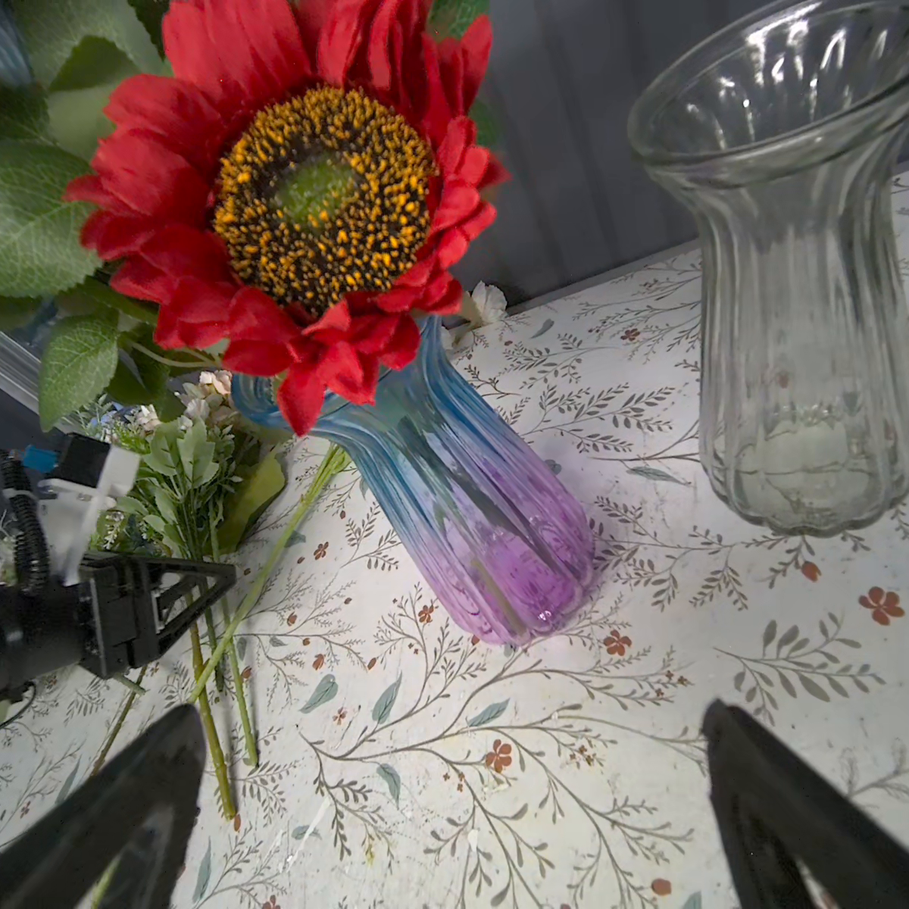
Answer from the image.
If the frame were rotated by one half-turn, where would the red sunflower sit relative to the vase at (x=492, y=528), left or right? right
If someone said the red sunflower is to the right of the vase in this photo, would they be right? no
